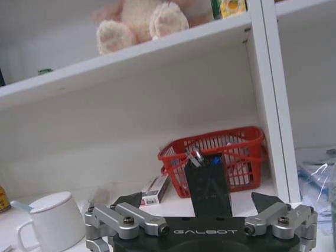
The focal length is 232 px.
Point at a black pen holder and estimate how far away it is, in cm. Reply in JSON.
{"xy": [207, 180], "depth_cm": 41.5}
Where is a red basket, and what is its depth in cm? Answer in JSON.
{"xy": [227, 154], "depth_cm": 47.7}
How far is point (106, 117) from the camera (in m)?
0.724
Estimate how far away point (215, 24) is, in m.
0.374
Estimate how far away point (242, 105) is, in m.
0.628
